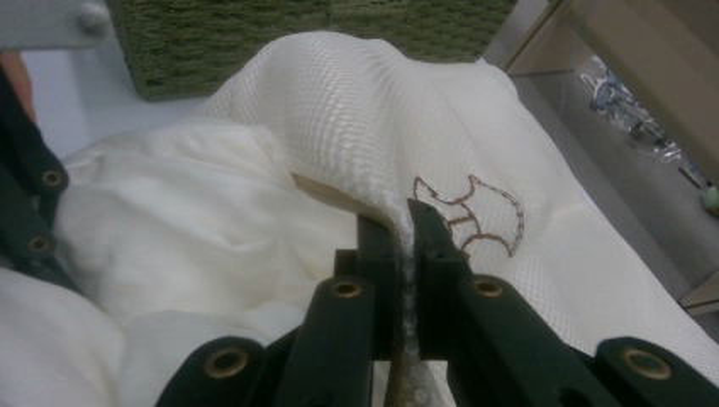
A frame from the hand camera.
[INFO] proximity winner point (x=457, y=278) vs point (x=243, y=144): Point (x=457, y=278)
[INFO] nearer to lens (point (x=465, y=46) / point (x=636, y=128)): Point (x=465, y=46)
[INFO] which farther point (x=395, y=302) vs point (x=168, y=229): Point (x=168, y=229)
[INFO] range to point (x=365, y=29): 12.9 inches
